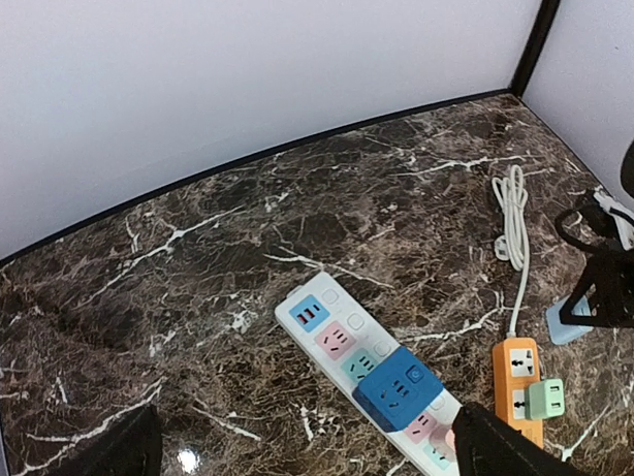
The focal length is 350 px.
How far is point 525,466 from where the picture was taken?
2.24 inches

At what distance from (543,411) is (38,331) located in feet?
2.115

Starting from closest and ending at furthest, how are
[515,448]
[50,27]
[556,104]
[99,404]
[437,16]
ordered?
[515,448] → [50,27] → [99,404] → [437,16] → [556,104]

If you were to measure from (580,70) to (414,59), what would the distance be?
39.1cm

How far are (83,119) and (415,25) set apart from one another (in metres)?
0.524

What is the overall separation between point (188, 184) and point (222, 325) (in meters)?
0.240

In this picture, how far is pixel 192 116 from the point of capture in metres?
0.471

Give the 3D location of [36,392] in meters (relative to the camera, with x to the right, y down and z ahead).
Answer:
(-0.377, 0.209, 0.341)

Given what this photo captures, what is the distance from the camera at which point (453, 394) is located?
1.190 ft

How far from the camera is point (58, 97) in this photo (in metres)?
0.343

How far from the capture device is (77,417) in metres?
0.332

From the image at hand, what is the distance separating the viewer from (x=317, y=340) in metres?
0.370

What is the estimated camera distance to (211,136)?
0.515 metres

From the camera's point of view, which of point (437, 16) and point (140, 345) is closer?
point (140, 345)

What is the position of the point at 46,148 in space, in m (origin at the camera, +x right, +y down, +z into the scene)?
(-0.375, -0.127, 0.383)

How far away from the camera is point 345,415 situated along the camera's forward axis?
1.161 feet

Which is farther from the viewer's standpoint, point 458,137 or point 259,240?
point 458,137

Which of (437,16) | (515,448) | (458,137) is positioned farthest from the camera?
(458,137)

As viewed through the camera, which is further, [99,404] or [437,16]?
[437,16]

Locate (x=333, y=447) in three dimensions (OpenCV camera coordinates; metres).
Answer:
(0.019, 0.224, 0.334)

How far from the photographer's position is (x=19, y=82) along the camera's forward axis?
11.64 inches

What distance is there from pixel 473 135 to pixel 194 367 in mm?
591

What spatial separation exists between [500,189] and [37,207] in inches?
29.31
